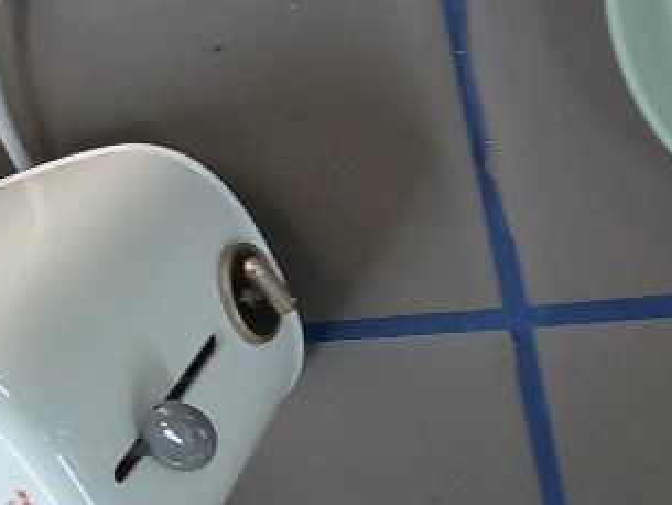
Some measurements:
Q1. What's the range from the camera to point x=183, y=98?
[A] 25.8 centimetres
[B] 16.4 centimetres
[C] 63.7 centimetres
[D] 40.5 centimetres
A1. [D] 40.5 centimetres

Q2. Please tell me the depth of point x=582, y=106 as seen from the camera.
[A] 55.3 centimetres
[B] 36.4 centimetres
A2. [B] 36.4 centimetres

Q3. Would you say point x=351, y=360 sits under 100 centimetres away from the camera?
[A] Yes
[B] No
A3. [A] Yes

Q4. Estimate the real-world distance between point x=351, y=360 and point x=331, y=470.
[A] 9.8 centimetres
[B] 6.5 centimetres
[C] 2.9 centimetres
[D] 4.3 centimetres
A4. [B] 6.5 centimetres

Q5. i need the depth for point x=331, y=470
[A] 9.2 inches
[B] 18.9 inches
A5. [B] 18.9 inches

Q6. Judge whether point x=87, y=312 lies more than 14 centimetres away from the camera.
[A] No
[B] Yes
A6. [B] Yes

